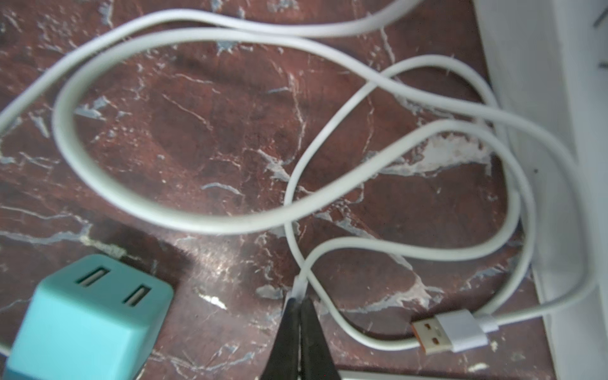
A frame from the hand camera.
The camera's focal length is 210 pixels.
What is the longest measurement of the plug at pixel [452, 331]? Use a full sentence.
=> Tip to tip, the plug at pixel [452, 331] measures about 3.6 cm.
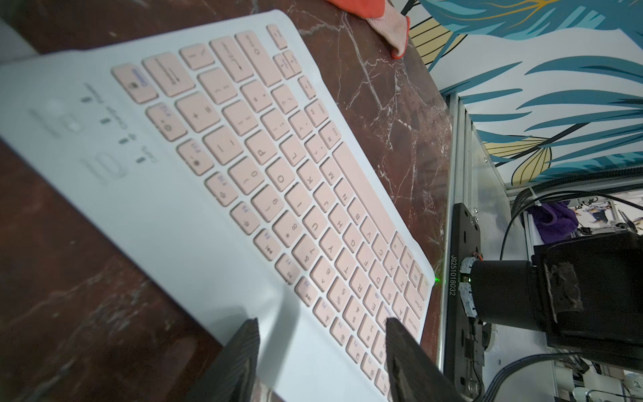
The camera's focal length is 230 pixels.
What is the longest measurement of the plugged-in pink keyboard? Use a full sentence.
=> Tip to tip, the plugged-in pink keyboard measures about 24.2 cm.
